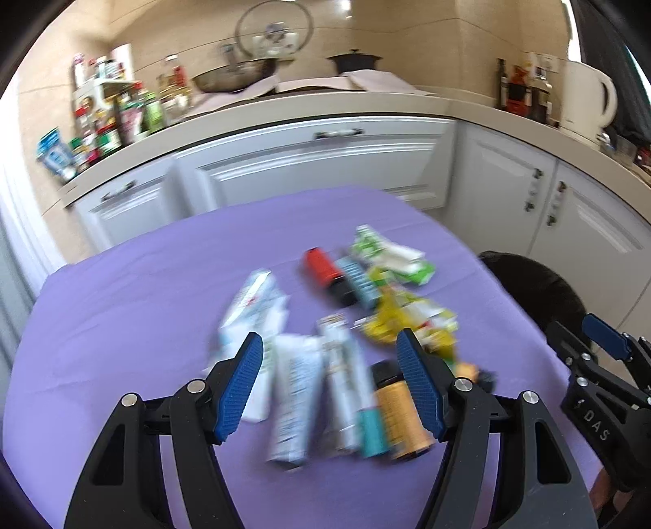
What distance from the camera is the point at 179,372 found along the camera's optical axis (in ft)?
0.58

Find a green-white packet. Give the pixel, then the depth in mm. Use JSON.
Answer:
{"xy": [391, 256], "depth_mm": 240}

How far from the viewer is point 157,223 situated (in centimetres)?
55.8

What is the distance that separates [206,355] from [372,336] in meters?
0.14

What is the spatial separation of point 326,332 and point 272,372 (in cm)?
5.3

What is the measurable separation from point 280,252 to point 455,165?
70.3cm

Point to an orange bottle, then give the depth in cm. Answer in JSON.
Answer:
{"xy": [401, 419], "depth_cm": 12.7}

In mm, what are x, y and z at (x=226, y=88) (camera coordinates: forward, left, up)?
(572, 318, 577)

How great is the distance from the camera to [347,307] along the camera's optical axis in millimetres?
223

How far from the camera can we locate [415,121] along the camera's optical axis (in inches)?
22.06

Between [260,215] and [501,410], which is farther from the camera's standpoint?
[260,215]

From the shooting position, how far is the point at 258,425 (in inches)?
5.73

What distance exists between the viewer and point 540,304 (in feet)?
1.15

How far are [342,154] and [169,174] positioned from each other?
1.458 ft

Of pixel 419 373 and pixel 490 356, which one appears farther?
pixel 490 356

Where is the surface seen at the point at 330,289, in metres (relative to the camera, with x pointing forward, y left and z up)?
(0.224, -0.002, -0.015)

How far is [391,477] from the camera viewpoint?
0.11 metres

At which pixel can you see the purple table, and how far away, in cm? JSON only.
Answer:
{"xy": [122, 309], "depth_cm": 23.3}

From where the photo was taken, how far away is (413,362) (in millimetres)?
92
